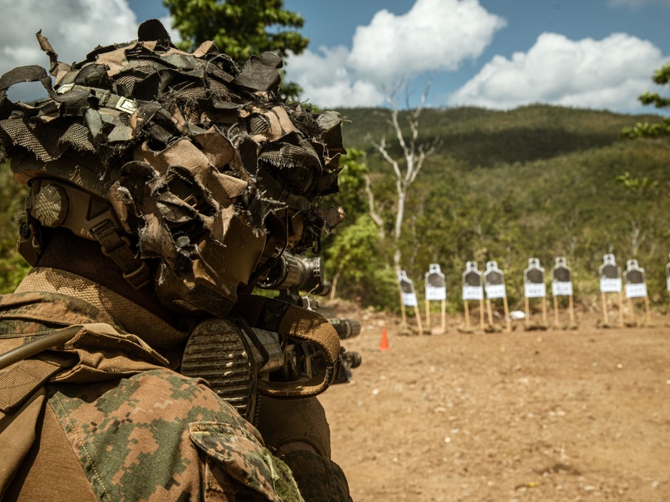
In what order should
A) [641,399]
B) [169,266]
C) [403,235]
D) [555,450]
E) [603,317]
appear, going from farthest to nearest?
[403,235], [603,317], [641,399], [555,450], [169,266]

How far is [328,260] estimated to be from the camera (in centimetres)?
1405

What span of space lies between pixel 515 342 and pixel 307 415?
8237mm

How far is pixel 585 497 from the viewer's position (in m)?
3.96

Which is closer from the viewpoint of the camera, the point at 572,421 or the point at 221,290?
the point at 221,290

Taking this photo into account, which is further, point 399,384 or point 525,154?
point 525,154

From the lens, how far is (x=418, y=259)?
13.9m

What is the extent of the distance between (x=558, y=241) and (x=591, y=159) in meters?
22.5

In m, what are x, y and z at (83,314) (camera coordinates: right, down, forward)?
(-0.45, 0.11, 1.03)

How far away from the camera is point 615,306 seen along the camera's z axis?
13503mm

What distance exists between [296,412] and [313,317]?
292 millimetres

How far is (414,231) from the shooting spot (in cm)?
1418

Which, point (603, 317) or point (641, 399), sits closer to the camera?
point (641, 399)

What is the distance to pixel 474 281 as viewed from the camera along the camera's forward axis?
38.3 feet

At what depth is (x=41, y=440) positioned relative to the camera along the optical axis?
860 mm

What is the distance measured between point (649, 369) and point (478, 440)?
3451 mm

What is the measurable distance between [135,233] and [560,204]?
1564 inches

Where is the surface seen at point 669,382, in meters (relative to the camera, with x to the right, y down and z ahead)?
(3.75, 1.48, 6.66)

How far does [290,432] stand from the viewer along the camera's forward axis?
1442 mm

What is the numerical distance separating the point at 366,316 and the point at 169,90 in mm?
11319

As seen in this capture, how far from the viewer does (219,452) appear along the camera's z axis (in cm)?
87

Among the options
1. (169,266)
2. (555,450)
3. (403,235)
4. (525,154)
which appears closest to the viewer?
(169,266)

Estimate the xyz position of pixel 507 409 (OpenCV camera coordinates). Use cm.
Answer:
(170, 157, 582)
